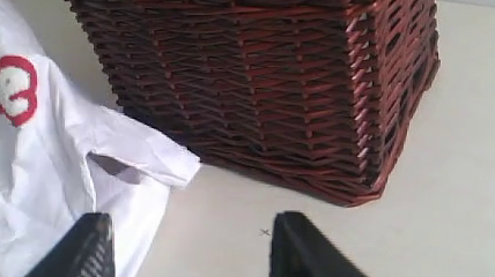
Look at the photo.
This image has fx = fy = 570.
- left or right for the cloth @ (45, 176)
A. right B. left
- B.
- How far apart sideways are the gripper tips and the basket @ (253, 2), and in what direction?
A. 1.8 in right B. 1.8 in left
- A.
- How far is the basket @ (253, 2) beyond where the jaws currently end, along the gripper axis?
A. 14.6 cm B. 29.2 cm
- B.
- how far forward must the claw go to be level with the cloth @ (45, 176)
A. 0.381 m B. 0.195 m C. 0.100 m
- A.
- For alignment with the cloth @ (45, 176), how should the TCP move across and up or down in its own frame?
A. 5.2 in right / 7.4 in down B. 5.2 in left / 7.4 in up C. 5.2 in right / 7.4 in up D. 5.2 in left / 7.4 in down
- D.
